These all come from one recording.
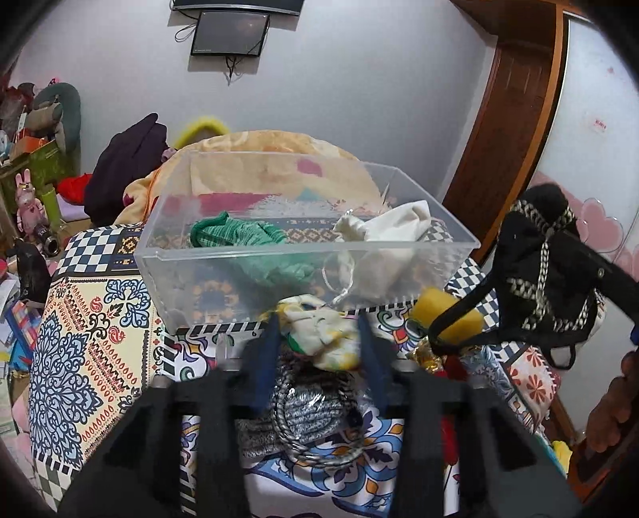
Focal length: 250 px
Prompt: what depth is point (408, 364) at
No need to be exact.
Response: 3 inches from the camera.

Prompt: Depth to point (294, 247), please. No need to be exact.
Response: It's about 5 inches away.

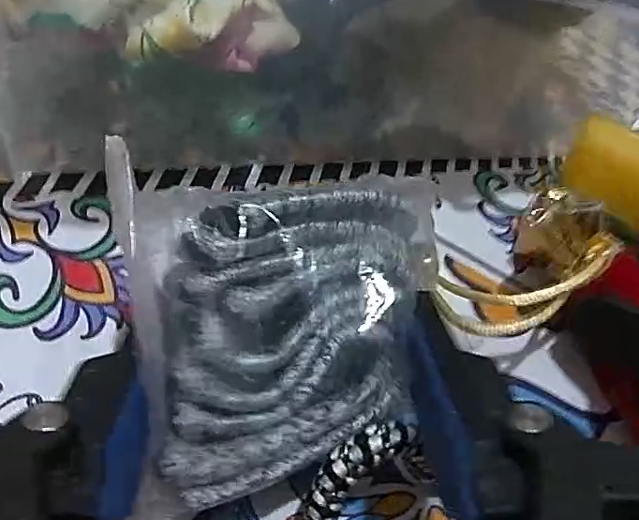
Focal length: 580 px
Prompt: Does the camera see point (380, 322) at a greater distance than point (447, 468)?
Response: yes

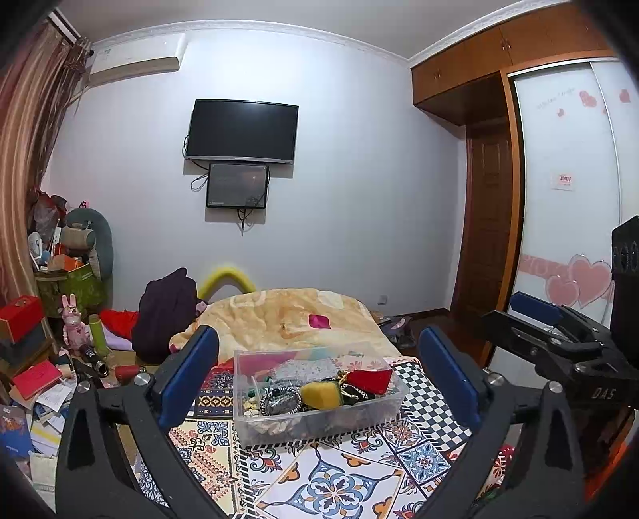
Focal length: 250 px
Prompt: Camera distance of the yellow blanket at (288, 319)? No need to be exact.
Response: Its depth is about 36 inches.

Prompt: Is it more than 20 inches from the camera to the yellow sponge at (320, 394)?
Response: no

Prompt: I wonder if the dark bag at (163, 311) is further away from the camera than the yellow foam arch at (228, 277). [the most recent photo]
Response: no

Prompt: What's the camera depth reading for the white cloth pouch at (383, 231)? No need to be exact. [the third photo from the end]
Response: 10 inches or so.

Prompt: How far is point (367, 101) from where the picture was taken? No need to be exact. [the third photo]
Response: I'd say 67 inches.

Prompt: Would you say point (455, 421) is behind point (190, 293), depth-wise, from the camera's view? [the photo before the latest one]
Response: no

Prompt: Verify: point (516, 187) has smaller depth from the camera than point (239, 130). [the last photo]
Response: yes

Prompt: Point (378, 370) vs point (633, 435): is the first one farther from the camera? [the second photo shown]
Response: no

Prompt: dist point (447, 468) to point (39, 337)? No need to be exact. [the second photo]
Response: ~4 inches

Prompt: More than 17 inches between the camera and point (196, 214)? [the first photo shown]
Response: no

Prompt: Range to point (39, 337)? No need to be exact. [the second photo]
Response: 5 inches from the camera.

